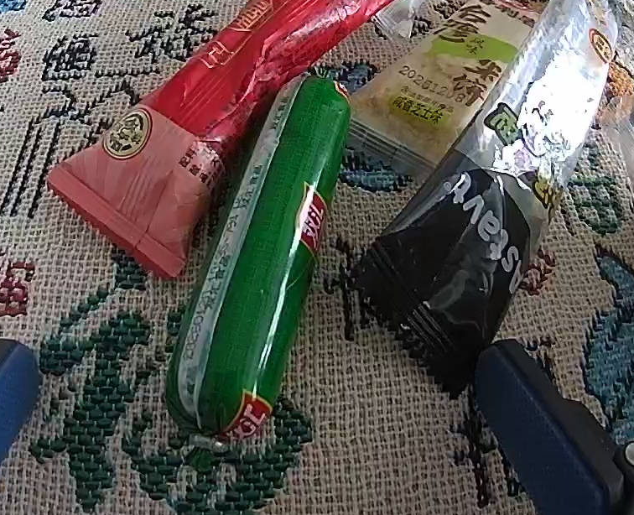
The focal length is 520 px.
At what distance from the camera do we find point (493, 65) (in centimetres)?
15.0

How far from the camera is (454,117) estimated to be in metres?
0.14

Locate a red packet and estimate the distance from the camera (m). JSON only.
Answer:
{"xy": [247, 81], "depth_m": 0.123}

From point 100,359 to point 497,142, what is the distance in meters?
0.11

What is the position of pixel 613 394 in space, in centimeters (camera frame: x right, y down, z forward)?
(7.9, 3.8, 11.7)

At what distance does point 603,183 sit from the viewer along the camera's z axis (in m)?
0.15

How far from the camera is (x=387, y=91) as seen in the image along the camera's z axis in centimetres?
14.6

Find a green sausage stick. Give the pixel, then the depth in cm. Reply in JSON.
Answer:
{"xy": [264, 257], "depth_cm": 10.4}

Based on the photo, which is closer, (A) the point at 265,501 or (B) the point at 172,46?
(A) the point at 265,501

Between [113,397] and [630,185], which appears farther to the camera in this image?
[630,185]

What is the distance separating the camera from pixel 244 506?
98mm

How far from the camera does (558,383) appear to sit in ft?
0.39

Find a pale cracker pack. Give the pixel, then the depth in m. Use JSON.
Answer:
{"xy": [449, 77], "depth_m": 0.146}

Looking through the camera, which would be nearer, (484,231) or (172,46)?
(484,231)

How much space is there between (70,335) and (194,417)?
0.135ft

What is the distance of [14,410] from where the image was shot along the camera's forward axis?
0.296 feet

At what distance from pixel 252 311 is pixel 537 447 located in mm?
60

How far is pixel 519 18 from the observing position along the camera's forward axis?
0.16 m

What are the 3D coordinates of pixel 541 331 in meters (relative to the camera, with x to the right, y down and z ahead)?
(0.058, 0.020, 0.125)

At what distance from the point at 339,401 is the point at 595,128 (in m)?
0.13

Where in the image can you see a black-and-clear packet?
(491,207)
